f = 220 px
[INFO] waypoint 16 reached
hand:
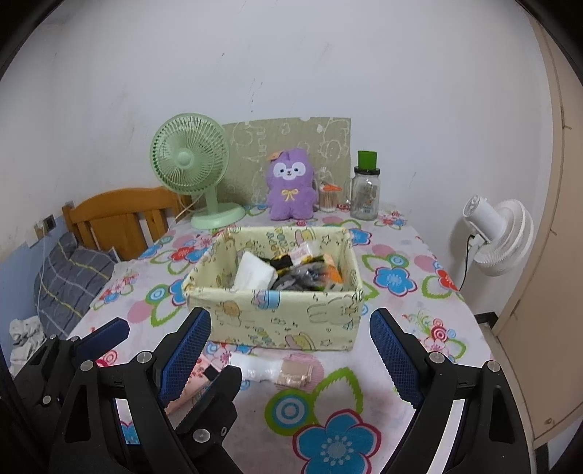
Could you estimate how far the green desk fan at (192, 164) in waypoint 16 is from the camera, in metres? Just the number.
0.471
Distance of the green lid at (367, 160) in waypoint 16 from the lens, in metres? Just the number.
0.516
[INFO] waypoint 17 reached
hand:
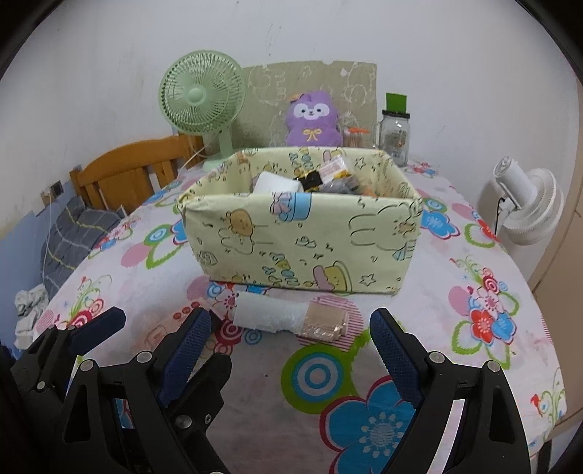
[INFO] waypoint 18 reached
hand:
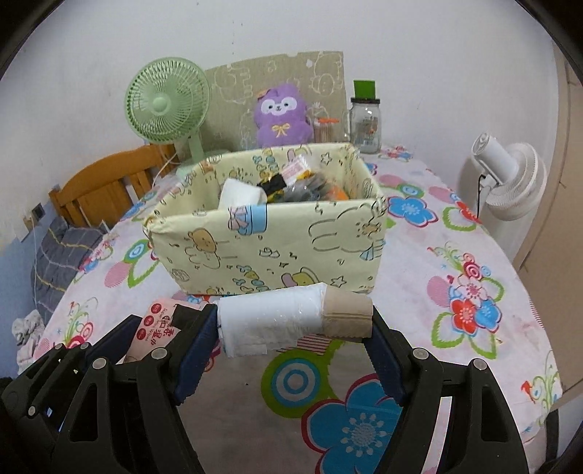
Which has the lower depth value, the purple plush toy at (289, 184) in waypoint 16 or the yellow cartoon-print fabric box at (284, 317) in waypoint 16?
yellow cartoon-print fabric box
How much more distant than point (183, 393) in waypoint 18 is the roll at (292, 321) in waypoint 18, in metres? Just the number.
0.042
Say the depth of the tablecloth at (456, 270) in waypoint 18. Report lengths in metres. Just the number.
0.201
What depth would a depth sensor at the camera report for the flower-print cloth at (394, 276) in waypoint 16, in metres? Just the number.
0.372
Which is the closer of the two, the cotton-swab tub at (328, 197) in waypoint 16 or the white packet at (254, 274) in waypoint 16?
white packet
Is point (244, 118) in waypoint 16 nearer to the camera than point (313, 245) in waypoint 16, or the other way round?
point (313, 245) in waypoint 16
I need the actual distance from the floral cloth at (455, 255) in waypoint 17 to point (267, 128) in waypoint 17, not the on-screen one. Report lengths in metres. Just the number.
0.607
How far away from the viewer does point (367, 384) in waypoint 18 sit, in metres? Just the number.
0.138
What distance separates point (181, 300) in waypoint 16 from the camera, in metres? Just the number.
0.350
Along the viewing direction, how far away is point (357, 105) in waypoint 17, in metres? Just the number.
0.526
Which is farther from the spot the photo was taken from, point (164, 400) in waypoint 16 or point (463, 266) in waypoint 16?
point (463, 266) in waypoint 16
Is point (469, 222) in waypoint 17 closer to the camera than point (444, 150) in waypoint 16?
Yes
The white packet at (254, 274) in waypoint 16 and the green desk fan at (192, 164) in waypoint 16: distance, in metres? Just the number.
0.355
